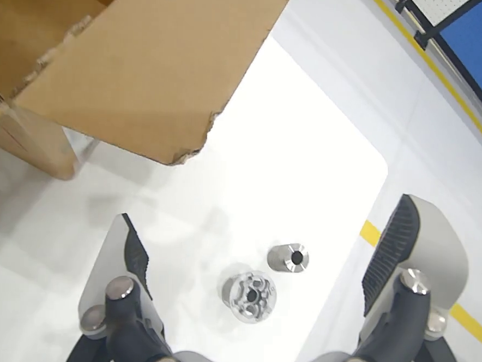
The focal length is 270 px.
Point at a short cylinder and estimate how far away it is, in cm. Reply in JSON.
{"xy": [288, 256], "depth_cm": 32.6}
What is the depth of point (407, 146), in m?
1.543
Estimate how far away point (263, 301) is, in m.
0.293
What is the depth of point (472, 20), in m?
1.729
